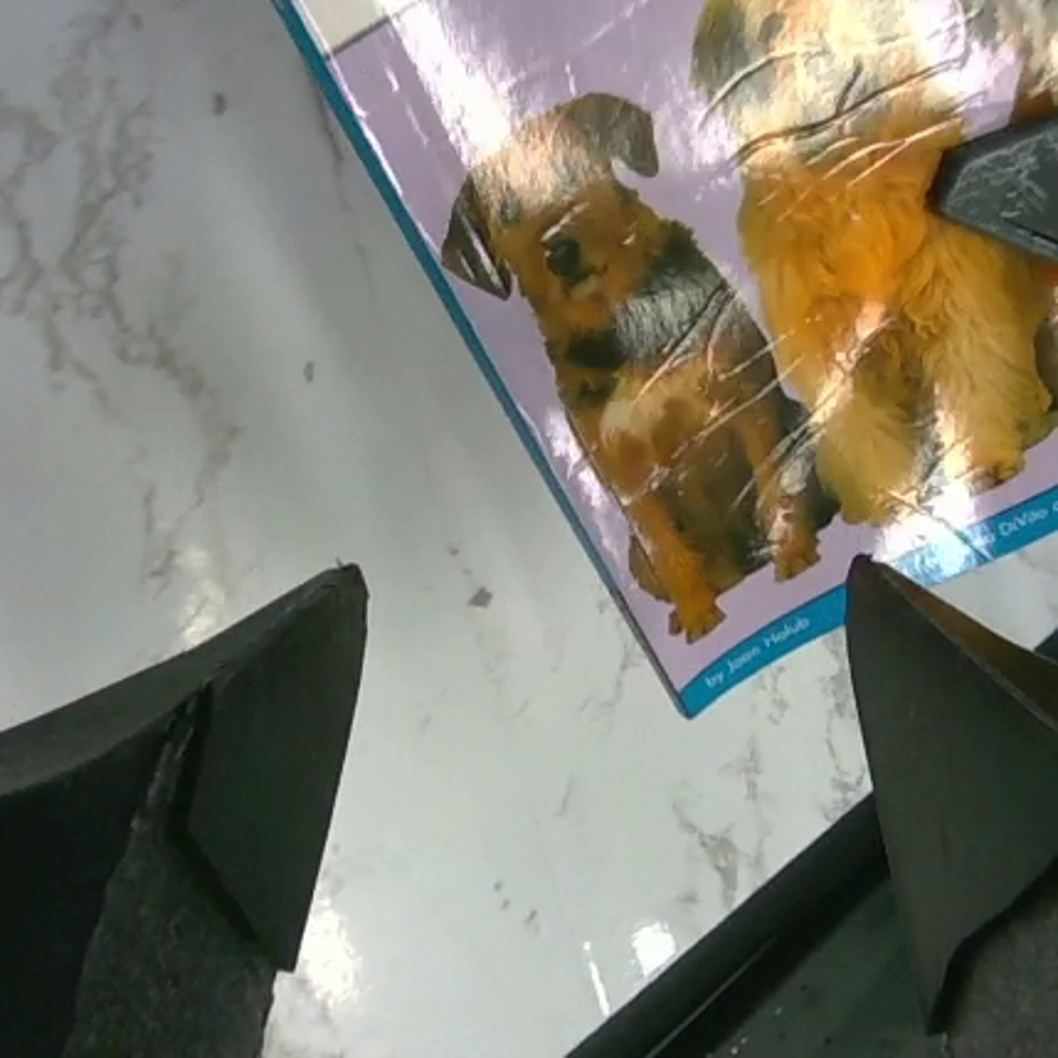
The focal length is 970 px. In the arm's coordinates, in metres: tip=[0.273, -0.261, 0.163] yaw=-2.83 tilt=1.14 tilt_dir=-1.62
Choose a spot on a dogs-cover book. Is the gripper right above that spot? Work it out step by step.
Dogs-cover book: pixel (652, 109)
Going straight down, the gripper lands at: (276, 600)
Offset right in the image ≈ 0.009 m
Offset up in the image ≈ 0.081 m
Image right, in the arm's axes = (cos(yaw), sin(yaw)) = (cos(-2.83), sin(-2.83)) = (-0.952, -0.307)
Image up, in the arm's axes = (-sin(yaw), cos(yaw)) = (0.307, -0.952)
Move = offset right × image right + offset up × image up = 0.009 × (-0.952, -0.307) + 0.081 × (0.307, -0.952) = (0.016, -0.080) m
Goal = tip + move = (0.273, -0.261) + (0.016, -0.080) = (0.289, -0.341) m
Length of the move = √(0.016² + (-0.080)²) = 0.082 m
Lined up (within 0.02 m)? 0.082 ≥ 0.02, so no
